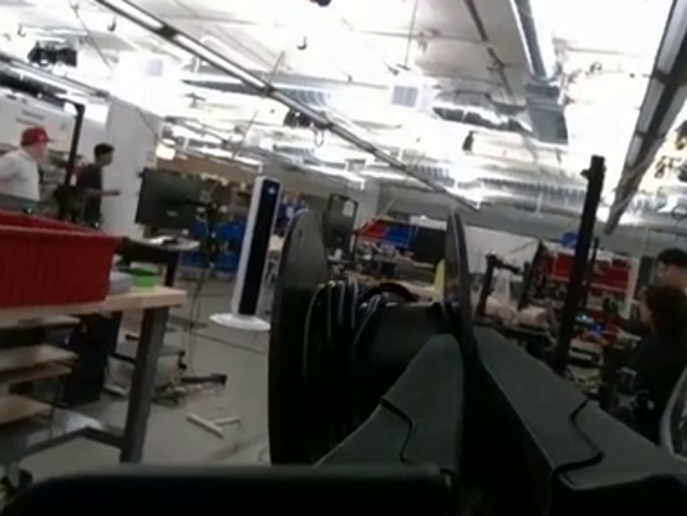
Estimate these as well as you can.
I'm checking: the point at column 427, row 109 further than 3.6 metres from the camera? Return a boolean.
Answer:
true
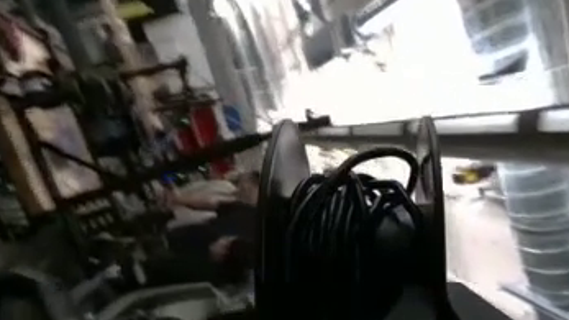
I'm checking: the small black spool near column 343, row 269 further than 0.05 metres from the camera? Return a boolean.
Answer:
true
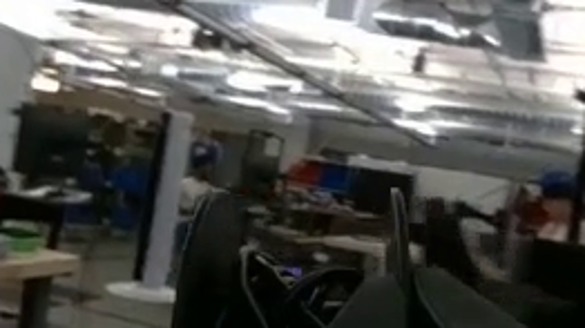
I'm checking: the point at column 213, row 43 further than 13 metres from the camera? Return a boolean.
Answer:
false
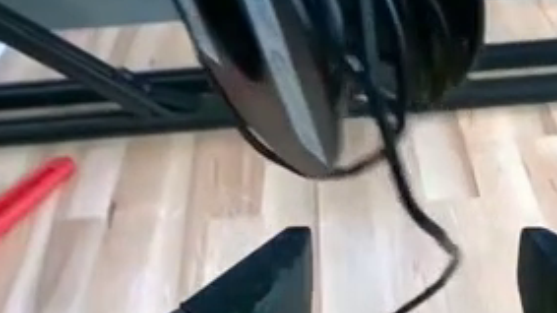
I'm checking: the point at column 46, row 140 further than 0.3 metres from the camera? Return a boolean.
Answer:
true
